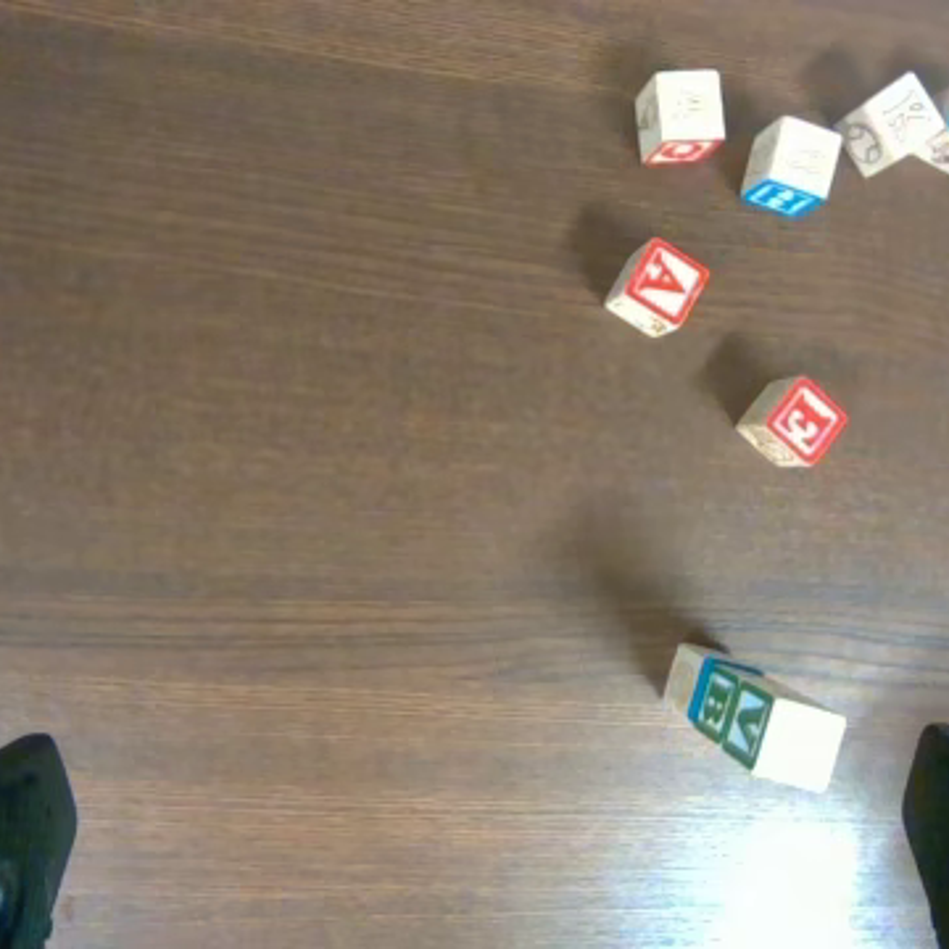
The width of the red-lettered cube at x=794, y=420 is 4 cm.
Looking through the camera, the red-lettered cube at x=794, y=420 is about 38 cm away.
